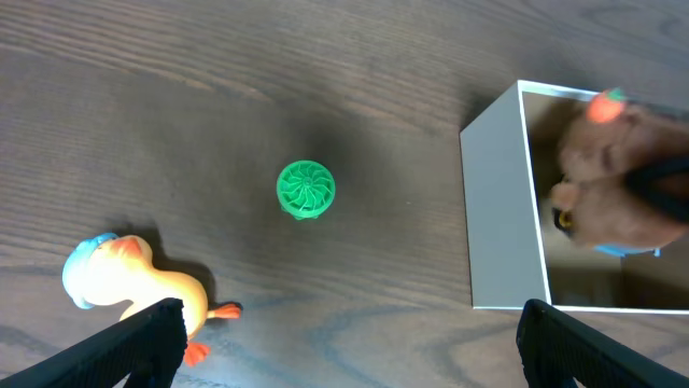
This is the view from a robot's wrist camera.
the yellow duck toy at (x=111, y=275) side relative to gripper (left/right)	left
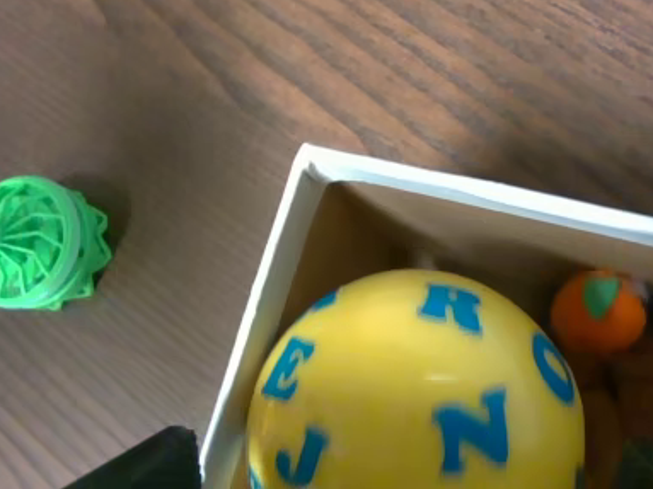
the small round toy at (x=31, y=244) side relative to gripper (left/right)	left
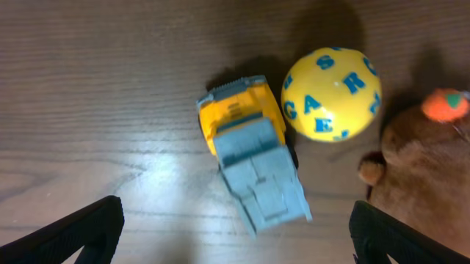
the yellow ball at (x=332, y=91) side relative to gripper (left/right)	right
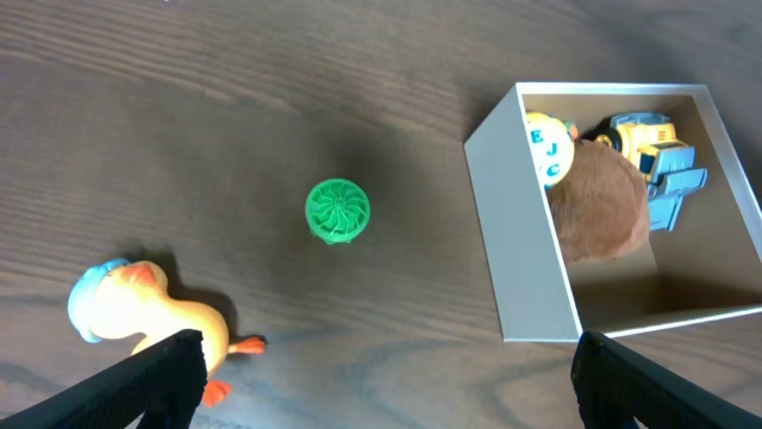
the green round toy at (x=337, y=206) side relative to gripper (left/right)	left
